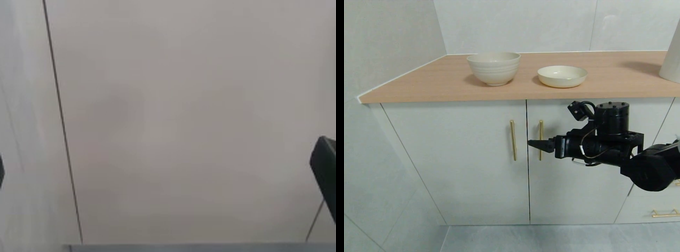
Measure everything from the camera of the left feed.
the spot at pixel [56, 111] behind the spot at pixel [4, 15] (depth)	14.4 cm
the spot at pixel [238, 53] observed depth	51.1 cm
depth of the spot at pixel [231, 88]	54.1 cm
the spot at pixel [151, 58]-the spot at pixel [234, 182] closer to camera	the spot at pixel [151, 58]
